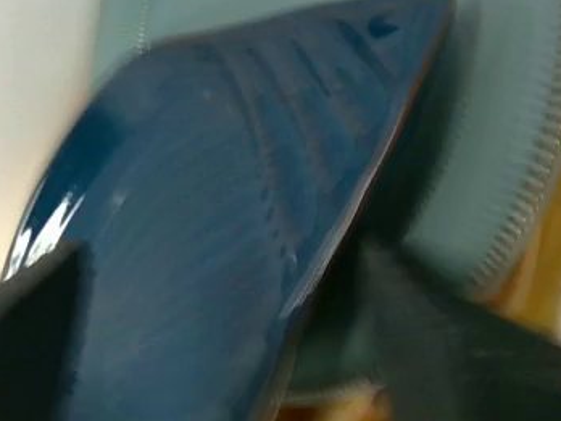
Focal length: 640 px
Depth to the surface at [413, 394], please. Answer: 4.0 inches
Depth to the surface at [413, 376], please. Answer: 4.0 inches
Depth to the surface at [33, 120], please. Answer: 11.4 inches
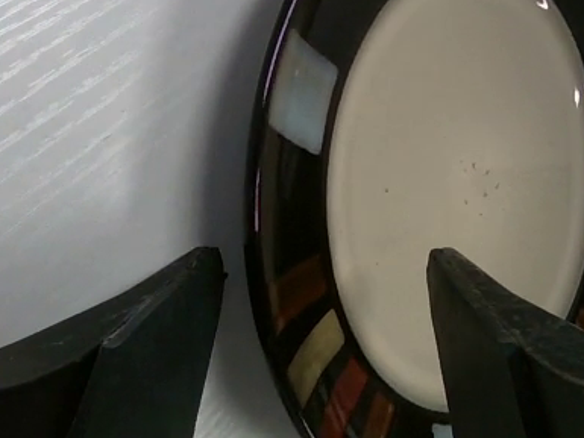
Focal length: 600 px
Depth to the surface at [313, 390], please. Answer: 5.9 inches
Depth to the black-rimmed plate located at [458, 170], please. Answer: 7.9 inches
Depth to the surface at [279, 259], please. Answer: 5.5 inches
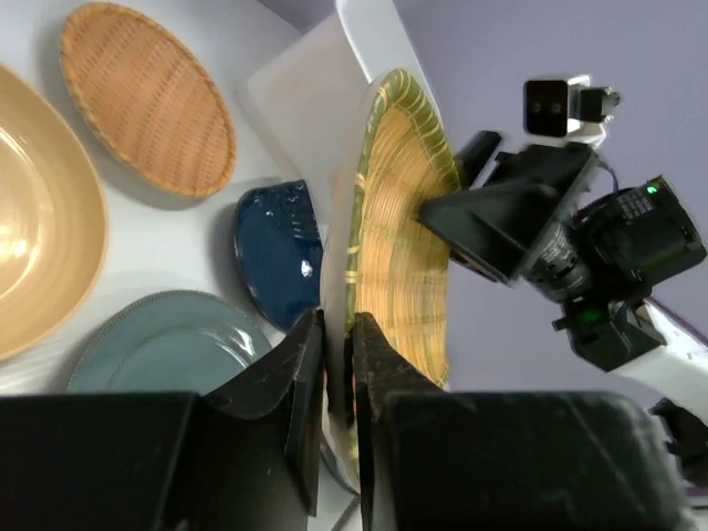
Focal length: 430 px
Depth to the surface at [594, 52], please. Answer: 29.0 inches
Depth to the surface at [7, 365], please. Answer: 9.7 inches
Depth to the surface at [163, 158], please. Answer: 15.0 inches
